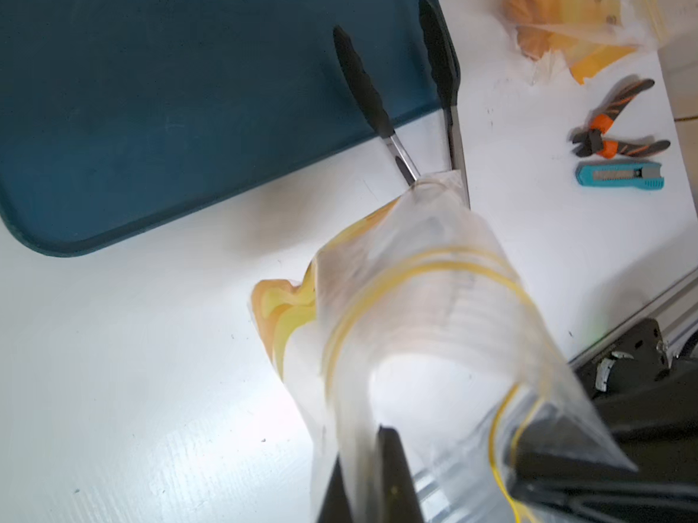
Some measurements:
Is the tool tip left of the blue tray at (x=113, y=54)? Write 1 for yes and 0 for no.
0
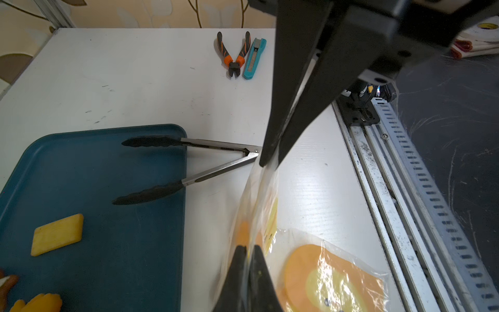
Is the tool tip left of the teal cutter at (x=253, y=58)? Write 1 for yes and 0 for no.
1
